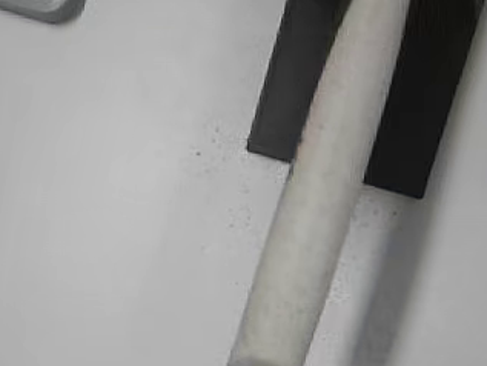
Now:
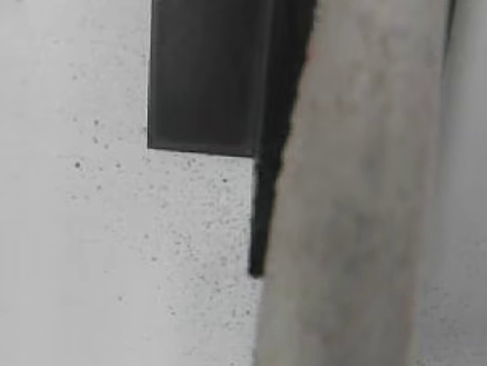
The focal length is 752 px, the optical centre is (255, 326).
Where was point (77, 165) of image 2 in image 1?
[198, 154]
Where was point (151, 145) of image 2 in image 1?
[248, 149]
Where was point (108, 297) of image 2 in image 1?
[193, 246]
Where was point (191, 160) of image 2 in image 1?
[270, 164]
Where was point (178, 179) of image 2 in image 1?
[260, 175]
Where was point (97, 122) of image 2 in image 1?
[217, 129]
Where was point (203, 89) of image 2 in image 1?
[289, 119]
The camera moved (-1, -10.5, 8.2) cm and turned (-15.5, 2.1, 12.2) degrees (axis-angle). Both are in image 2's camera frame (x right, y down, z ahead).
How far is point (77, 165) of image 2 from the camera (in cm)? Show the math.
Match in image 1: (198, 154)
Lens distortion: small
Corrected for the turn = (198, 154) rotated by (15.5, -2.1, -12.2) degrees = (101, -58)
Shift in y = -58 - 165 = -223 px
Pixels from centre = -58 - 326 = -384 px
Depth = (focal length * move down - pixels from centre * move ahead) / shift = (752 * (-10.5) - (-384) * 8.2) / (-223) = (-7896 - (-3148.8)) / (-223) = -4747.2 / (-223) = 21.3 cm
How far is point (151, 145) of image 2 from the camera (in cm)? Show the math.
Match in image 1: (248, 149)
Lens distortion: small
Corrected for the turn = (248, 149) rotated by (15.5, -2.1, -12.2) degrees = (153, -76)
Shift in y = -76 - 145 = -221 px
Pixels from centre = -76 - 326 = -402 px
Depth = (focal length * move down - pixels from centre * move ahead) / shift = (752 * (-10.5) - (-402) * 8.2) / (-221) = (-7896 - (-3296.4)) / (-221) = -4599.6 / (-221) = 20.8 cm
